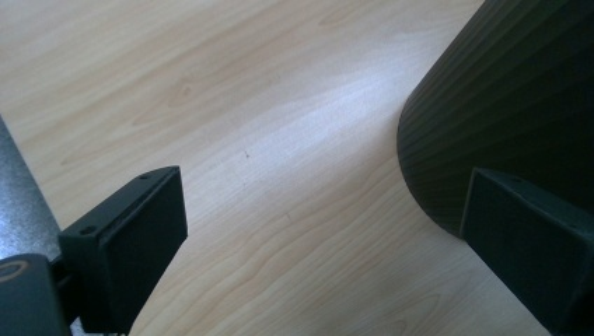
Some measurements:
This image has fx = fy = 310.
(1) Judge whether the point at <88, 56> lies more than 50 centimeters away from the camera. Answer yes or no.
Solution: No.
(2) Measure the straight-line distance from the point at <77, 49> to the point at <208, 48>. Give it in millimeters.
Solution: 134 millimeters.
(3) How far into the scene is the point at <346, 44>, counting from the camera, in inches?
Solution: 12.6 inches.
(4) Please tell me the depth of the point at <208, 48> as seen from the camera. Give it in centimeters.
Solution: 31.5 centimeters.
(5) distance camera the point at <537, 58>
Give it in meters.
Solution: 0.126 meters.
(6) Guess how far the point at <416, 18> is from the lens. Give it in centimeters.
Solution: 32.9 centimeters.
